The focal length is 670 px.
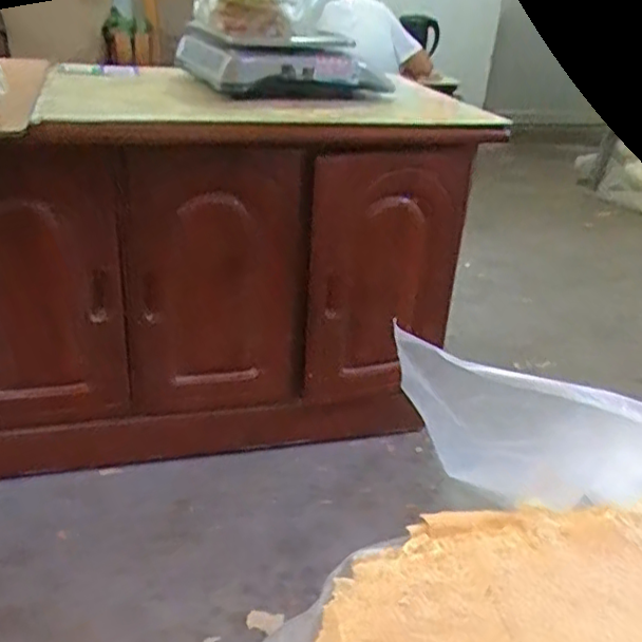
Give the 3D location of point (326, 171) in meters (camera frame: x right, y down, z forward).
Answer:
(0.010, -0.255, 1.136)

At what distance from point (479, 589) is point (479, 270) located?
1933 mm

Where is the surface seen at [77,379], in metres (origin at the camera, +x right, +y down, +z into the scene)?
(-0.463, 0.111, 1.268)

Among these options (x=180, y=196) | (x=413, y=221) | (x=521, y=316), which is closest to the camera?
(x=180, y=196)

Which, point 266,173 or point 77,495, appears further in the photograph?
point 77,495

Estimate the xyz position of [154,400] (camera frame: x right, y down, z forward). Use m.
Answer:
(-0.327, 0.157, 1.312)

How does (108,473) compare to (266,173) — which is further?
(108,473)

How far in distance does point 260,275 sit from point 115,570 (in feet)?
1.941

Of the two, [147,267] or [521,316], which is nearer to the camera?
[147,267]

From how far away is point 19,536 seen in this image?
117.3 cm

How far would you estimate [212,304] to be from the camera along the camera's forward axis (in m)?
1.306

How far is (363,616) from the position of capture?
0.382 m

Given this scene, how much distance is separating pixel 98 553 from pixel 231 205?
2.159 ft

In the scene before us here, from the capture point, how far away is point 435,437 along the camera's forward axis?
638 millimetres

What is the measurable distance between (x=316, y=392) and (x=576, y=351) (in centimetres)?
81.7

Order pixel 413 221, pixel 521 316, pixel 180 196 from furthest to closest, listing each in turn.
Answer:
pixel 521 316
pixel 413 221
pixel 180 196

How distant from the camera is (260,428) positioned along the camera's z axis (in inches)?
54.43

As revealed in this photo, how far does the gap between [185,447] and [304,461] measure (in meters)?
0.254

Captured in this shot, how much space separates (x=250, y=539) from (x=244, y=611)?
0.130m

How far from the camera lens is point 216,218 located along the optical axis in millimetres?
1182

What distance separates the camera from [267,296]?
133.4 centimetres

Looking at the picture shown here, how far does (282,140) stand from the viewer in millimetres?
1083

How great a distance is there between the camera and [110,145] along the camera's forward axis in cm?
90.2
